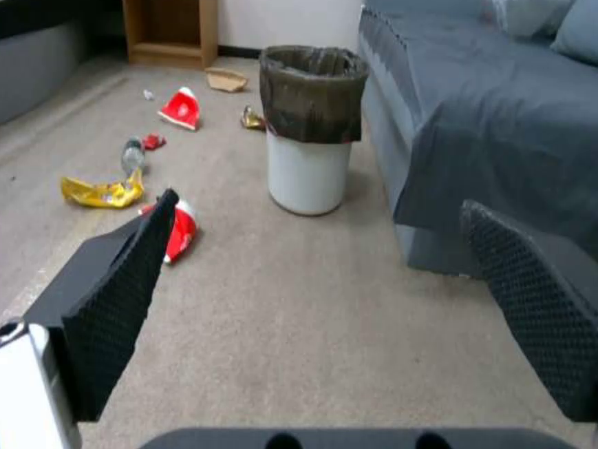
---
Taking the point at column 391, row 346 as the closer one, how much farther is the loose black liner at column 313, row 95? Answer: About 12.5 cm.
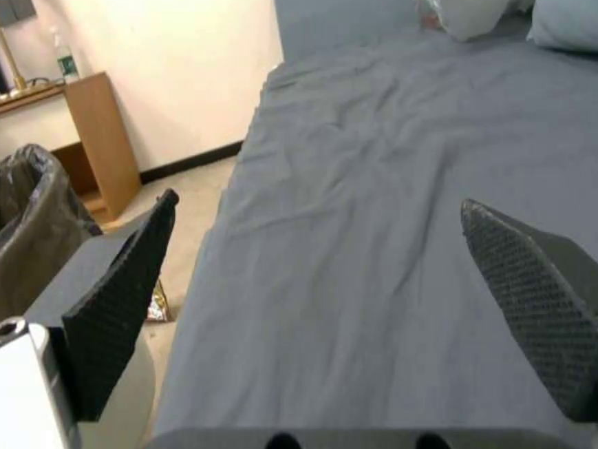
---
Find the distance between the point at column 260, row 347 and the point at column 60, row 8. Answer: About 166.1 cm.
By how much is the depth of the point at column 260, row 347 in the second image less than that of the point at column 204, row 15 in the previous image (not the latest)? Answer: 140.8 cm.
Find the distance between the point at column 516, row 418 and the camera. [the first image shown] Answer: About 48.7 cm.
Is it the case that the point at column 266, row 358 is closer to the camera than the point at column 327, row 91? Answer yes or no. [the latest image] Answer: Yes.
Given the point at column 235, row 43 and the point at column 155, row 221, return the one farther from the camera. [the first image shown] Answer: The point at column 235, row 43.
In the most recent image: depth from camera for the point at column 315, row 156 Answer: About 41.1 cm.
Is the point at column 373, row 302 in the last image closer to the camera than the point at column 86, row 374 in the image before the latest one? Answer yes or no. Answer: No.
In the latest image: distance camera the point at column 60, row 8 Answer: About 135.0 cm.
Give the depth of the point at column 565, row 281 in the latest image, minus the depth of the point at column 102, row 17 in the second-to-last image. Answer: -167.9 cm.
